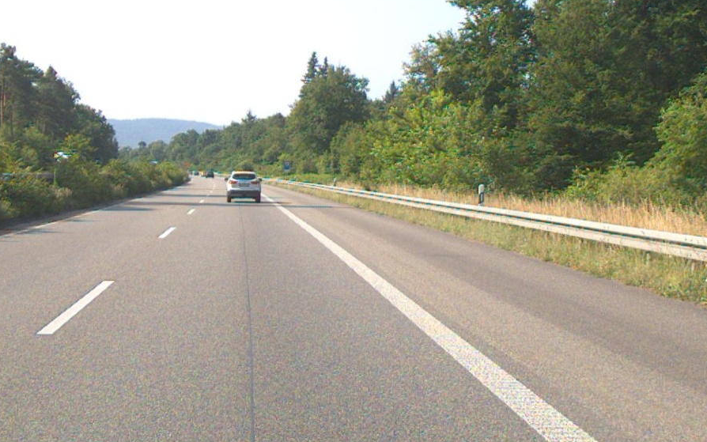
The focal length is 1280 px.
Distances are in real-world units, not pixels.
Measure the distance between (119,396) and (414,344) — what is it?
12.3 ft

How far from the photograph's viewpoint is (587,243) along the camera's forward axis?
22.2m

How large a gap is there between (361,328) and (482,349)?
69.1 inches

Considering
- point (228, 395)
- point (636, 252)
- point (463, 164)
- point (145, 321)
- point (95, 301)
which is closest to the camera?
point (228, 395)

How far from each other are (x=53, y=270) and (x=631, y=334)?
10.4m

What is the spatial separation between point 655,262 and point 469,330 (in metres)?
6.28

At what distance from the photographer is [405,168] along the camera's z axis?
65.3m

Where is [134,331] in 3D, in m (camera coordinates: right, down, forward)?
(-2.19, 1.05, 12.67)

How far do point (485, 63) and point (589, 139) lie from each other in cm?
811

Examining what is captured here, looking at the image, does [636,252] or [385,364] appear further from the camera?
[636,252]

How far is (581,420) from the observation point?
8241mm

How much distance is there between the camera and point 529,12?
78424 mm

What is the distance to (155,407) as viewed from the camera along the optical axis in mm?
8572

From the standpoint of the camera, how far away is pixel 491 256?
83.0 ft

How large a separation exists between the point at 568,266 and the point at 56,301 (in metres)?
10.5

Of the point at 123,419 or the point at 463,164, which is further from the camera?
the point at 463,164

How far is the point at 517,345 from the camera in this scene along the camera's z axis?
1208 centimetres

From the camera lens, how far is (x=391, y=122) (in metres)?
74.5

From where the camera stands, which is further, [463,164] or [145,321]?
[463,164]

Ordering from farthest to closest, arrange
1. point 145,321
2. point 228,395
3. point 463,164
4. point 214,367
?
point 463,164 → point 145,321 → point 214,367 → point 228,395

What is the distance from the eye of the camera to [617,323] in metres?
14.0

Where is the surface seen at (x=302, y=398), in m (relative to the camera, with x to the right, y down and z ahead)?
(-0.36, 1.19, 8.98)

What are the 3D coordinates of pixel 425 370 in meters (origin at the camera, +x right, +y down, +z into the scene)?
(0.57, 1.14, 10.32)
